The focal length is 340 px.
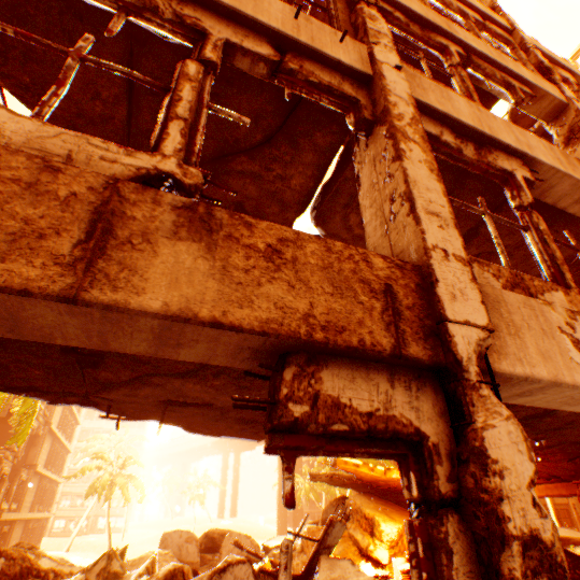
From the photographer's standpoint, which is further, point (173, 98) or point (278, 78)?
point (278, 78)

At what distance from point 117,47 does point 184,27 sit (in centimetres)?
119

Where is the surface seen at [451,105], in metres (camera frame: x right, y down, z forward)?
(1.86, -2.11, 3.98)

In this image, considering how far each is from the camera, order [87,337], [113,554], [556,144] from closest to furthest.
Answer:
[87,337] → [113,554] → [556,144]

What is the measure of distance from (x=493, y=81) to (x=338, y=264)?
6325mm

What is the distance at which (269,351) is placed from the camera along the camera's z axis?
1.66m

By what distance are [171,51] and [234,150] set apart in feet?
4.01

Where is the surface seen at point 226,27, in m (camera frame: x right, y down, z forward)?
(-0.54, -2.23, 3.01)

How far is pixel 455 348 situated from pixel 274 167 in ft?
11.9

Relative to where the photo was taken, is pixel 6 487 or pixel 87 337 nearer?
pixel 87 337

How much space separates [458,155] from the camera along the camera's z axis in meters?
3.74

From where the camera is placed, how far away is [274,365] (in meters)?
1.68

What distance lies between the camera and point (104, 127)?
4.29 m

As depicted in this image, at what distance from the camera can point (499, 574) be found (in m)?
1.35

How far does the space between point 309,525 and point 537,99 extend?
1536 centimetres

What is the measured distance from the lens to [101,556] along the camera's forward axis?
5.62 metres

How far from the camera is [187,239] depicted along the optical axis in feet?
5.29

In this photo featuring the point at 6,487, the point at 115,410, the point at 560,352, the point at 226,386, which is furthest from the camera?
the point at 6,487

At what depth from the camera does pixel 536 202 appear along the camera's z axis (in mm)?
5122

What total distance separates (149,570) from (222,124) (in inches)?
270

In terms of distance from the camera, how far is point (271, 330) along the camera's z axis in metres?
1.53

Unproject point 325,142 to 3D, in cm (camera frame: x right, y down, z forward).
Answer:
(45, -185, 439)

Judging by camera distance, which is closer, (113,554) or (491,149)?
(491,149)
